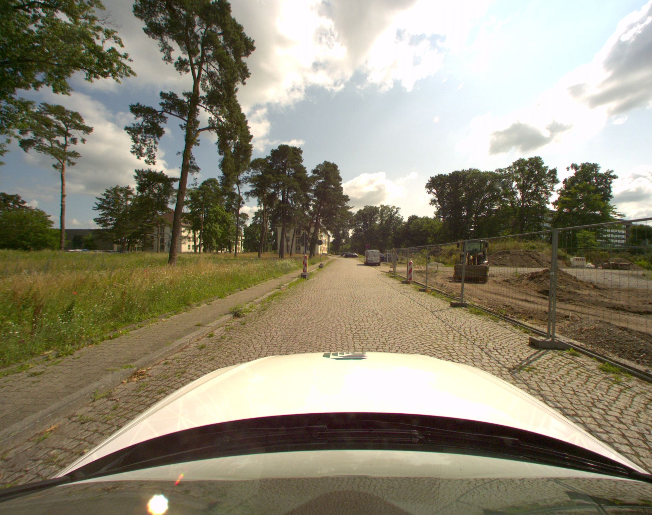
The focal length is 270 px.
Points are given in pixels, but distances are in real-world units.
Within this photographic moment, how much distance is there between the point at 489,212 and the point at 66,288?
84.6 meters

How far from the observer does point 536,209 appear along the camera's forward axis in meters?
59.0

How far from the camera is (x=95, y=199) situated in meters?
78.9

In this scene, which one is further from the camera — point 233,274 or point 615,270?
point 615,270

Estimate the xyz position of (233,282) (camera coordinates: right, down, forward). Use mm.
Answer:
(-3758, 1028, 11142)

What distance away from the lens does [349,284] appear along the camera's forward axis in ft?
42.0

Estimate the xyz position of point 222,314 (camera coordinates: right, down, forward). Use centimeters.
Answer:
(-252, 137, 672)

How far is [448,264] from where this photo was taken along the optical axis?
3091 centimetres

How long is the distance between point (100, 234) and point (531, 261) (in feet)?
326

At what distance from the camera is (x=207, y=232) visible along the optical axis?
7125 centimetres

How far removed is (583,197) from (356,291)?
64726 millimetres

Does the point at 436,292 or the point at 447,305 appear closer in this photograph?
the point at 447,305

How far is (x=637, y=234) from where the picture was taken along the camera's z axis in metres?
50.0

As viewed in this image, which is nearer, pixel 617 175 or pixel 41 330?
pixel 41 330

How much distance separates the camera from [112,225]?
262ft

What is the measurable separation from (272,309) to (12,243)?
3283 inches

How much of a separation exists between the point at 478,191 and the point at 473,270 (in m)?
69.9

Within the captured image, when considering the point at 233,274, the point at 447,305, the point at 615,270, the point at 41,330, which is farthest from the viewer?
the point at 615,270

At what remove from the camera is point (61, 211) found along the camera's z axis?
4057cm

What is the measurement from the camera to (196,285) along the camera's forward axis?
8.34 m

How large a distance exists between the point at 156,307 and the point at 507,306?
9.51 m

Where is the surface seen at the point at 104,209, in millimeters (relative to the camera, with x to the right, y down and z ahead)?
(-62835, -13447, 78991)

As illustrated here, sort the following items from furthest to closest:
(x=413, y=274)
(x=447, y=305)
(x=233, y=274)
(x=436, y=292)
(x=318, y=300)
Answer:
(x=413, y=274) > (x=233, y=274) > (x=436, y=292) > (x=318, y=300) > (x=447, y=305)
